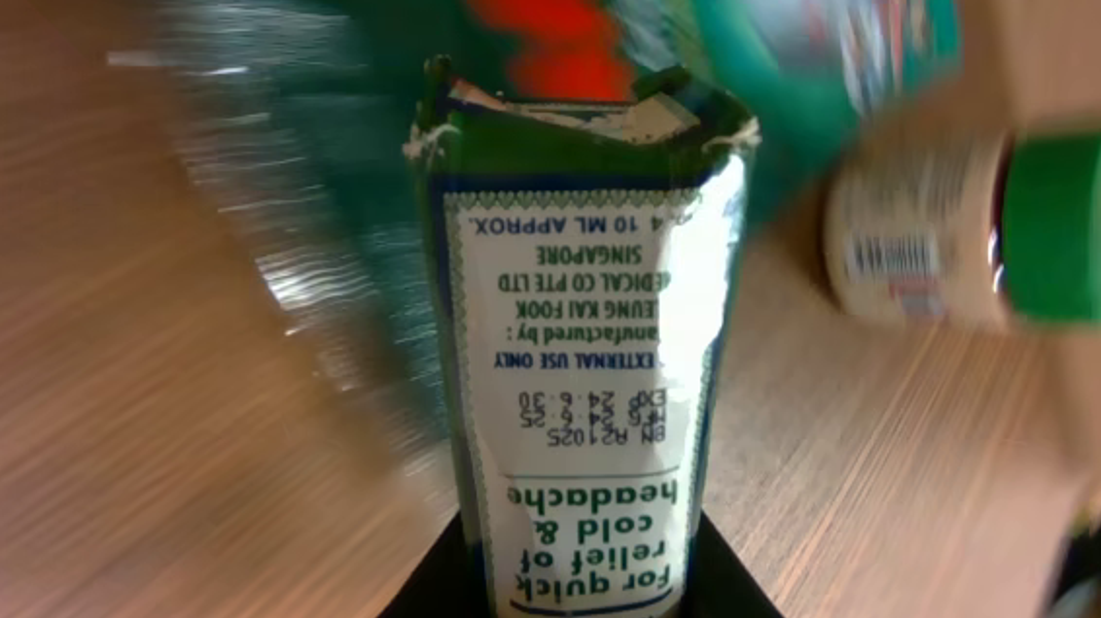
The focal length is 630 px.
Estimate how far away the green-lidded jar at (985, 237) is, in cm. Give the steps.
True span ~ 6.4 cm
Edge pixels: (983, 139), (987, 326)
Span in pixels = sqrt((987 - 983)**2 + (326 - 139)**2) = 187 px
Distance = focal length * true span / span in pixels = 630 * 6.4 / 187 = 21.6 cm
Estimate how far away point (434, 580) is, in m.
0.066
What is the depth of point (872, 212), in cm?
22.3
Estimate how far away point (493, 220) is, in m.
0.053
